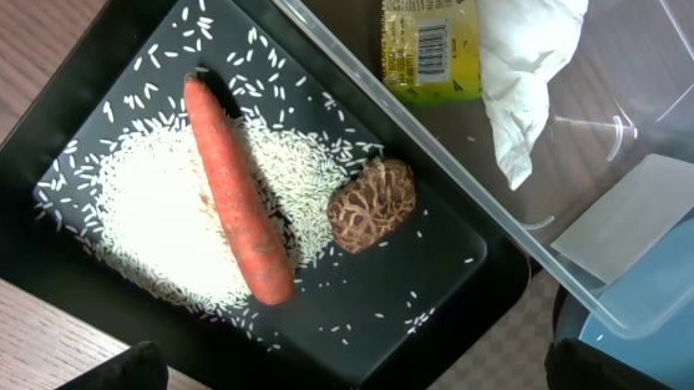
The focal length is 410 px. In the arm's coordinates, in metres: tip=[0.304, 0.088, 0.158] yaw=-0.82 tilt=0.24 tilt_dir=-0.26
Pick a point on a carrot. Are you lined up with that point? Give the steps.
Carrot: pixel (251, 234)
Where the gripper would land: (301, 187)
Offset right in the picture ≈ -0.030 m
Offset up in the picture ≈ -0.019 m
Picture right, in the arm's axes = (cos(yaw), sin(yaw)) = (cos(-0.82), sin(-0.82)) = (0.682, -0.731)
Picture up, in the arm's axes = (-sin(yaw), cos(yaw)) = (0.731, 0.682)
Move = offset right × picture right + offset up × picture up = -0.030 × (0.682, -0.731) + (-0.019) × (0.731, 0.682) = (-0.034, 0.009) m
Goal = tip + move = (0.304, 0.088) + (-0.034, 0.009) = (0.270, 0.097) m
Distance to move = √((-0.034)² + 0.009²) = 0.035 m
Lined up (within 0.02 m)? 0.035 ≥ 0.02, so no
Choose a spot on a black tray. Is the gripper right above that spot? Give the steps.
Black tray: pixel (332, 388)
Where the gripper would land: (301, 187)
Offset right in the picture ≈ 0.018 m
Offset up in the picture ≈ -0.159 m
Picture right, in the arm's axes = (cos(yaw), sin(yaw)) = (cos(-0.82), sin(-0.82)) = (0.682, -0.731)
Picture up, in the arm's axes = (-sin(yaw), cos(yaw)) = (0.731, 0.682)
Move = offset right × picture right + offset up × picture up = 0.018 × (0.682, -0.731) + (-0.159) × (0.731, 0.682) = (-0.104, -0.122) m
Goal = tip + move = (0.304, 0.088) + (-0.104, -0.122) = (0.200, -0.034) m
Distance to move = √((-0.104)² + (-0.122)²) = 0.160 m
Lined up (within 0.02 m)? 0.160 ≥ 0.02, so no
